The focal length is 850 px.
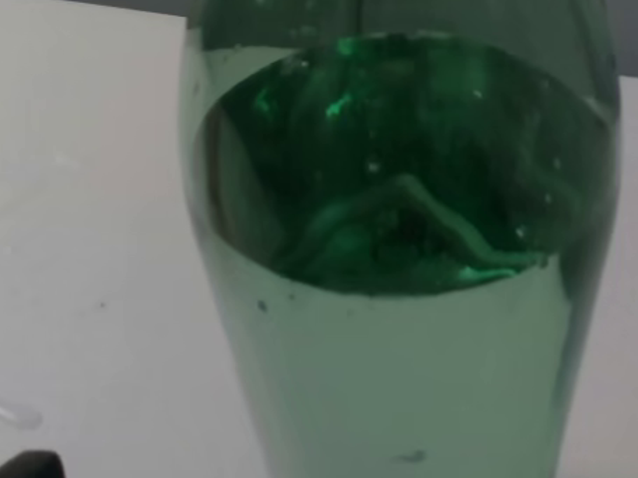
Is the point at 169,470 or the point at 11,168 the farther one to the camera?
the point at 11,168

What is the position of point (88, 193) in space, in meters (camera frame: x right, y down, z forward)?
(-0.092, -0.018, 0.352)

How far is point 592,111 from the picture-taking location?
0.358 meters

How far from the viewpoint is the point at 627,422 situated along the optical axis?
0.260 metres

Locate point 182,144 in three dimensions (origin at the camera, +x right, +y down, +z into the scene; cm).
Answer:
(-5.7, -4.0, 36.6)

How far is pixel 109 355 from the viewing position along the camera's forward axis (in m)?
0.296

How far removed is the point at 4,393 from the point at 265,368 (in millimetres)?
86

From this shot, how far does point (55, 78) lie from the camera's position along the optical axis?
1.328ft

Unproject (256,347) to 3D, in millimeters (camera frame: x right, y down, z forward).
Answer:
(-21, 37, 293)

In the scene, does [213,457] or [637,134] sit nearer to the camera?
[213,457]

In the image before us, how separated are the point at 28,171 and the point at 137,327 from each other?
3.97 inches

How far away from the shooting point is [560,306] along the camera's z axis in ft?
0.946

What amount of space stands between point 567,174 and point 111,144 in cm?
19.0

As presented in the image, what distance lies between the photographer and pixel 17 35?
0.430 meters

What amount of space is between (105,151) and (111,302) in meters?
0.084

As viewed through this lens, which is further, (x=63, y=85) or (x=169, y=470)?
(x=63, y=85)

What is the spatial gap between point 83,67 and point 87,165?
0.069 m

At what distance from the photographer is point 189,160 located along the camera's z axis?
1.169 ft

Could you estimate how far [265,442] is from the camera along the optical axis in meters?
0.267

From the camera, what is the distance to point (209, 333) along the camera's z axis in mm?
299

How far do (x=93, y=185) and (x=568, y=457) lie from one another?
21.4cm
